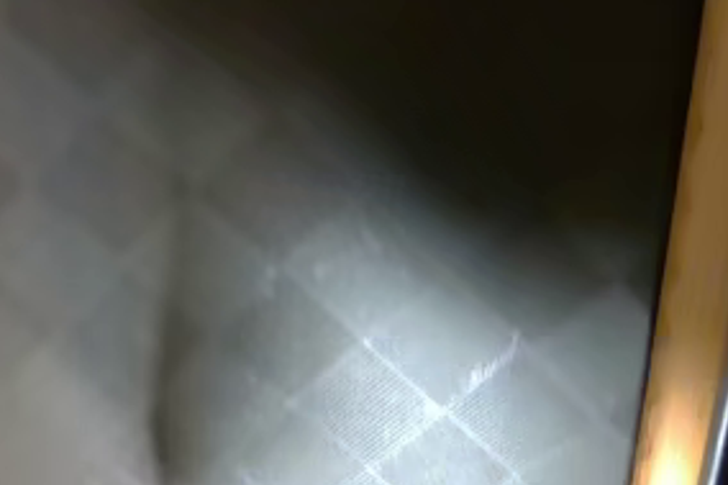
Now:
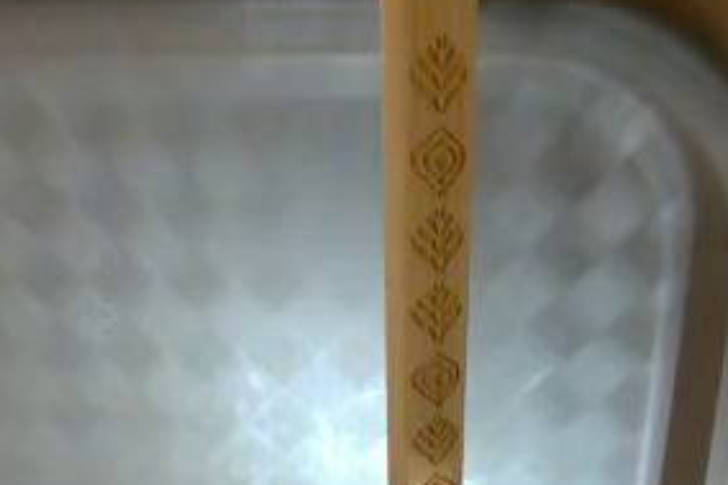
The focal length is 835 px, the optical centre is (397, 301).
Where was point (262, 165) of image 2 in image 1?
out of view
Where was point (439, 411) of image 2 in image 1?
moved
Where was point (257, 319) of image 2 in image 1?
out of view
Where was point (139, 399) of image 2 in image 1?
out of view
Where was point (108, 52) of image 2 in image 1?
out of view
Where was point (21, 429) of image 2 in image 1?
out of view
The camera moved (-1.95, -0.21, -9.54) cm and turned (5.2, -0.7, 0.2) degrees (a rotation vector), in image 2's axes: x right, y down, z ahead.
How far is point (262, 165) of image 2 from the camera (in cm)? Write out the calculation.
Match in image 1: out of view, so can't triangulate
Estimated depth ~ 17.6 cm
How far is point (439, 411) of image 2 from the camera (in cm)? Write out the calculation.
Match in image 1: it moved, so can't triangulate
Estimated depth ~ 8.5 cm
